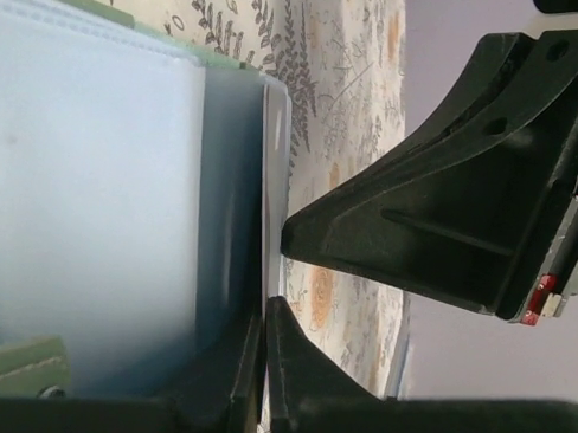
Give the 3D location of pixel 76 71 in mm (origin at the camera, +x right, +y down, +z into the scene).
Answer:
(-34, -23, 82)

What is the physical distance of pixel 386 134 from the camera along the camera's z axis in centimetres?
45.6

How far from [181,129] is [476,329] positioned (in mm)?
696

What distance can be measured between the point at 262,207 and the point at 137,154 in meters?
0.049

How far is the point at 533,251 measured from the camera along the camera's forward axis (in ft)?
0.584

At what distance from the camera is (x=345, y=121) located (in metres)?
0.296

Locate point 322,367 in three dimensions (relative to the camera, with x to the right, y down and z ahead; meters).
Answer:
(0.006, 0.027, 0.089)

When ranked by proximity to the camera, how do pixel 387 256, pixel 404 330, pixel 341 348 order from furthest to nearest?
pixel 404 330 → pixel 341 348 → pixel 387 256

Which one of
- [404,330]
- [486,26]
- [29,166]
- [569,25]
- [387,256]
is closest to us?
[29,166]

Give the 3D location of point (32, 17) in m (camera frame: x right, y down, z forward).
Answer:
(-0.037, -0.029, 0.073)

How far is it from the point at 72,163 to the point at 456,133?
13.8 cm

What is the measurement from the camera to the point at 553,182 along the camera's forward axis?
176 mm

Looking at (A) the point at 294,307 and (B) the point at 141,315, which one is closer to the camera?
(B) the point at 141,315

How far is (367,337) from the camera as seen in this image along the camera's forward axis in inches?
16.30

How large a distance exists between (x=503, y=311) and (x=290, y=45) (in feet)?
0.416

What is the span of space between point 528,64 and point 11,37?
16.8 centimetres

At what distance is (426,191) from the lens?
17.9 cm

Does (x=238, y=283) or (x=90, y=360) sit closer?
(x=90, y=360)

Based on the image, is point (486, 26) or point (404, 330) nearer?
point (486, 26)

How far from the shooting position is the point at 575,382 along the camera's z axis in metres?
0.692

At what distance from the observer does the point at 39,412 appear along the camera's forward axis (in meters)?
0.032

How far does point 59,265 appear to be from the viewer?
0.259ft

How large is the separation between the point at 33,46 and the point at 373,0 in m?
0.333
